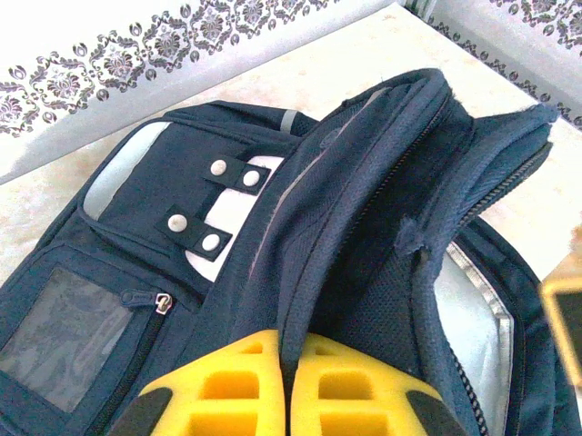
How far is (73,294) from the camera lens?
265mm

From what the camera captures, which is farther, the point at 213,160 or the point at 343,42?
the point at 343,42

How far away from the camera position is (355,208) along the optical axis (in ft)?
0.283

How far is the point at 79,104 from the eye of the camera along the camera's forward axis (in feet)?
1.274

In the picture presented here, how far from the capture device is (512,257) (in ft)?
0.930

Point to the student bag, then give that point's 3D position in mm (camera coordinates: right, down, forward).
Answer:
[136, 209], at (-122, -10, 294)

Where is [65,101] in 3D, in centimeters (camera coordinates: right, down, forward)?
(-23.3, -12.7, 37.6)

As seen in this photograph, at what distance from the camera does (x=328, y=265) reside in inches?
3.21

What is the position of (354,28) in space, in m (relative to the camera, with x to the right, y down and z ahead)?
(0.108, -0.300, 0.554)

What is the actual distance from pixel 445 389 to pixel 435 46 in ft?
1.951

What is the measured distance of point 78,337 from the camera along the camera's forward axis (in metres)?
0.253

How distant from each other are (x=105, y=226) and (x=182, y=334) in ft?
0.355

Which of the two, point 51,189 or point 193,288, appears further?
point 51,189

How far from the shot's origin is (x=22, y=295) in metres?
0.268

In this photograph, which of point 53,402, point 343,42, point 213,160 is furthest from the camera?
point 343,42

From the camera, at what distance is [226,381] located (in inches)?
2.85

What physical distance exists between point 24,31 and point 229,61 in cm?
23.2

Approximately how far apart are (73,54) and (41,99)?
2.27 inches
